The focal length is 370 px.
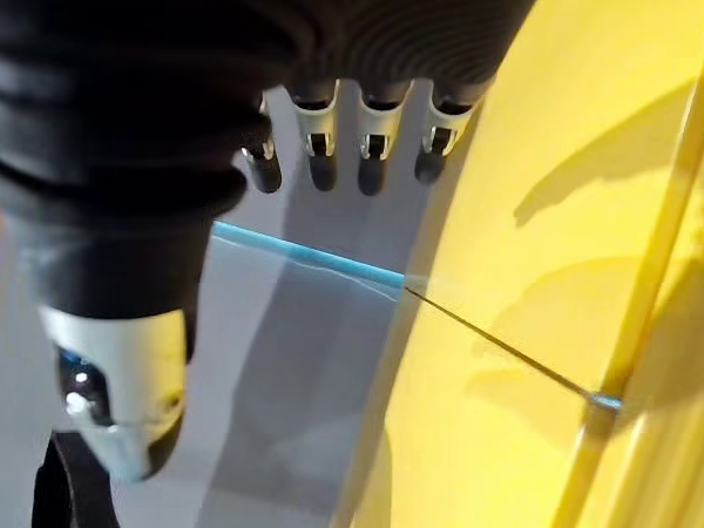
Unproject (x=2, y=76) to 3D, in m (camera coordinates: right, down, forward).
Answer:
(-0.049, -0.026, 0.051)

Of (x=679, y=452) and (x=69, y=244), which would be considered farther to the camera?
(x=679, y=452)

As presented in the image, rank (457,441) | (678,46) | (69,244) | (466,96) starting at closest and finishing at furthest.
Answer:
(69,244) < (466,96) < (678,46) < (457,441)

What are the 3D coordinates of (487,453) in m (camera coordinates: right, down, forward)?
(0.076, 0.107, 0.208)

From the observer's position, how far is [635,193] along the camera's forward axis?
0.532ft

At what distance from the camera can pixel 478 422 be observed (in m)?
0.23

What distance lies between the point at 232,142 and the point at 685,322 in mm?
161

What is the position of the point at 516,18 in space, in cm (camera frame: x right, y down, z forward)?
(3.4, -5.0, 8.0)

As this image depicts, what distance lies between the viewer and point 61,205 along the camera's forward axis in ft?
0.19

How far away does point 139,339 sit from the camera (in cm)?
7.0

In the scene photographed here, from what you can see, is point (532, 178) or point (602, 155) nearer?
point (602, 155)

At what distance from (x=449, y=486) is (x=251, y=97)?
0.26m

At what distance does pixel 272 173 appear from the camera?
19.8 cm

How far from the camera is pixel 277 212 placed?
68.2 cm

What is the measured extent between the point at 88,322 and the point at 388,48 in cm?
8.0

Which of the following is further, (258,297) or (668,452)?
(258,297)

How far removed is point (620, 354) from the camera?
0.15 m

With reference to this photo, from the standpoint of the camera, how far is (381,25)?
2.90 inches

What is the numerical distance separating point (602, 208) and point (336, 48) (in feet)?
0.52

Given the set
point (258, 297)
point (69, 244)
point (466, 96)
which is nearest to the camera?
point (69, 244)

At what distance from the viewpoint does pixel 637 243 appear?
0.15 meters

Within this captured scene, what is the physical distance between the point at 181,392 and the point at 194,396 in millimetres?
690

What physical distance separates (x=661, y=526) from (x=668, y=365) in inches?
2.23
